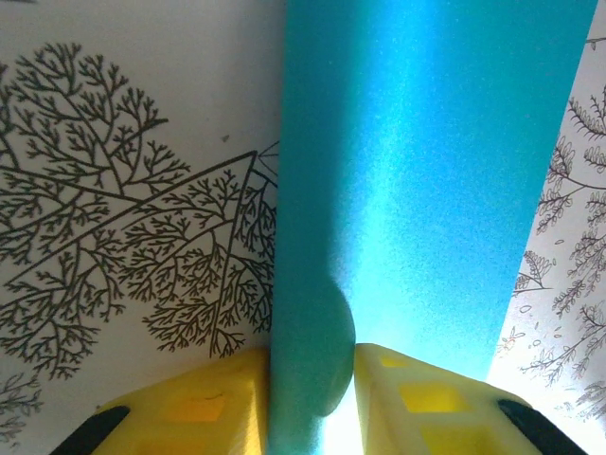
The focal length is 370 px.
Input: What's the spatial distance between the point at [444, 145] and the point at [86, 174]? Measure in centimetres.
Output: 7.5
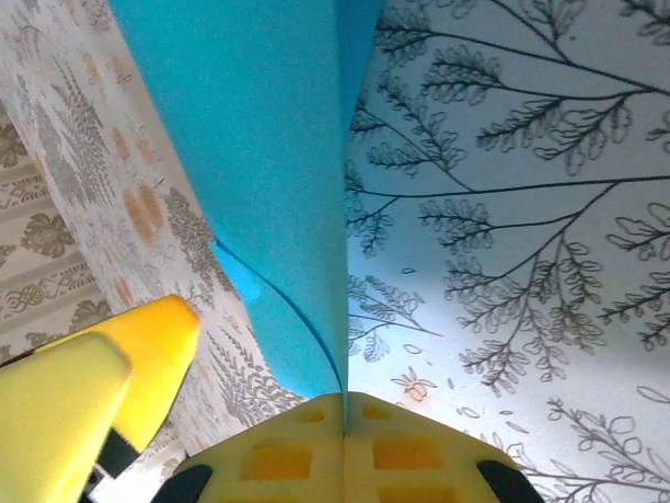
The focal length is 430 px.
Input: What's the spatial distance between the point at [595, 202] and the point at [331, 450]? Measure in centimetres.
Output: 6.1
